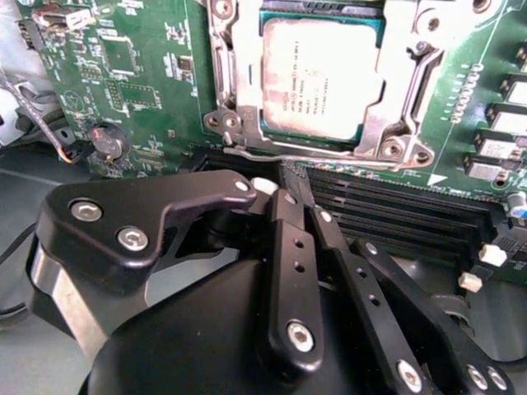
The cpu narrower than 9.3 centimetres? Answer yes or no.
Answer: yes
Centring the closed cover at 395,123 horizontally in the frame: does it need to travel right or left?
Answer: left
